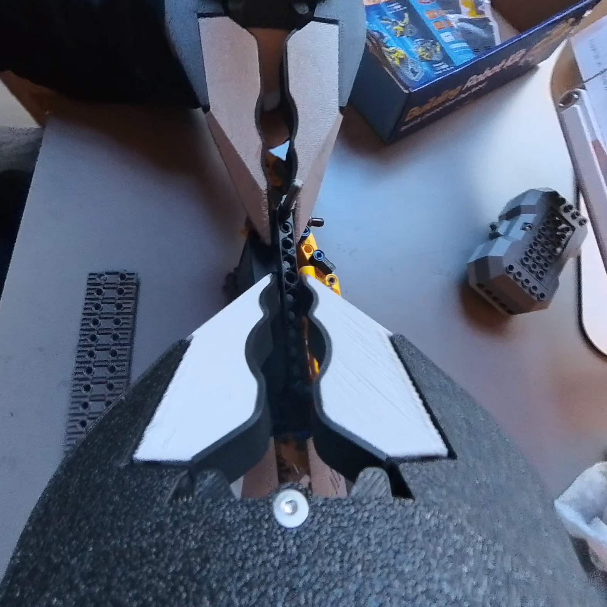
The distance between the camera and the spot at (x=208, y=433) comes out to 2.6 inches.
The direct distance between the spot at (x=449, y=393) and the spot at (x=498, y=290) works out to 7.9 inches.
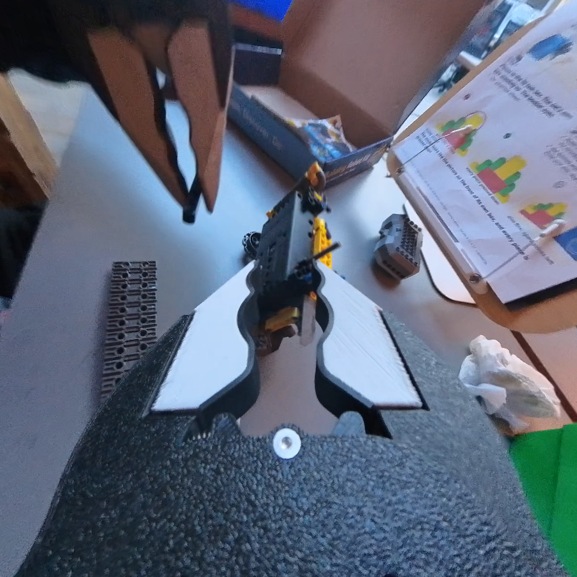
The distance between the camera and the spot at (x=321, y=89) comes out to 20.2 inches.
The direct distance between the spot at (x=0, y=118) and the spot at (x=185, y=88) works out to 38.2 inches.
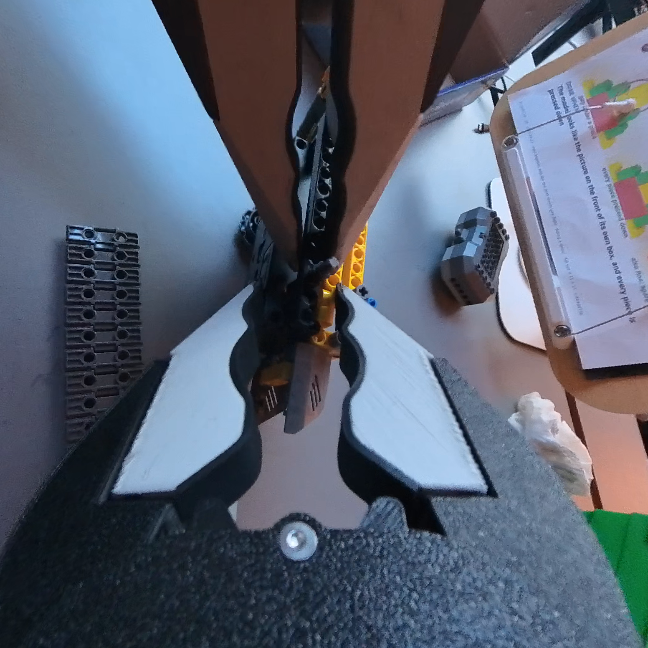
The distance between the camera and the spot at (x=556, y=209) comes out to 13.2 inches.
The direct distance between the spot at (x=623, y=16) and the spot at (x=152, y=476) works out to 96.0 inches.
